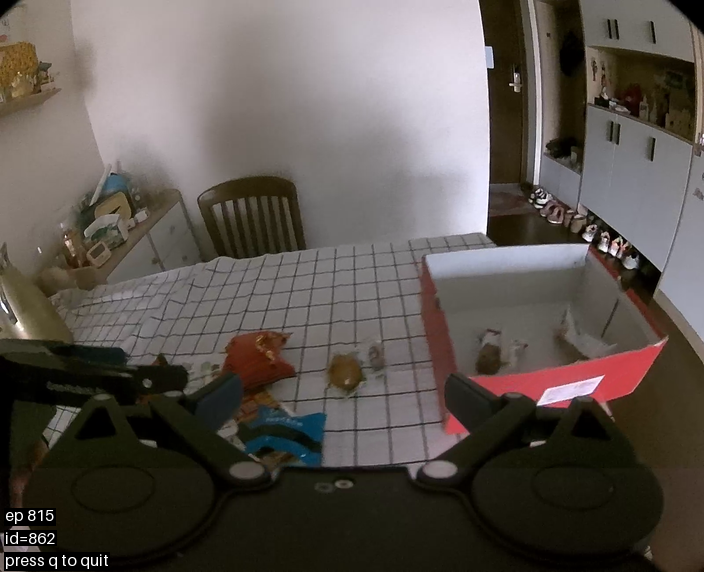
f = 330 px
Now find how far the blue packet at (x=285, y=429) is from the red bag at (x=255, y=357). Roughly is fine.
About 4 in.

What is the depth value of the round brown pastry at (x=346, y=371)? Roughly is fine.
I'd estimate 16 in.

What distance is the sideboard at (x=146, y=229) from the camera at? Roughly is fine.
38 in or so.

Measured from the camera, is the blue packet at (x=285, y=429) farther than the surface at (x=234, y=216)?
No.

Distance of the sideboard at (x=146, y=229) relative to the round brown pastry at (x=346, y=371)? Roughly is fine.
Approximately 38 in.

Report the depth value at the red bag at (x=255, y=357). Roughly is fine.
Somewhere near 16 in.

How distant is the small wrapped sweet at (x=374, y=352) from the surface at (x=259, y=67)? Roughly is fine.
Looks like 43 in.

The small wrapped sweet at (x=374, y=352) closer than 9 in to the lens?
No.

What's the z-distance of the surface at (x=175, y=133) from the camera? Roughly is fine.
41 in.

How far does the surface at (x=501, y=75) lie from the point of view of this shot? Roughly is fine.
The depth is 83 in.

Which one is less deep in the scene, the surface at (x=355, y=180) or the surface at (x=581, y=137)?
The surface at (x=355, y=180) is closer to the camera.

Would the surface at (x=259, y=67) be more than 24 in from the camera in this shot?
Yes.

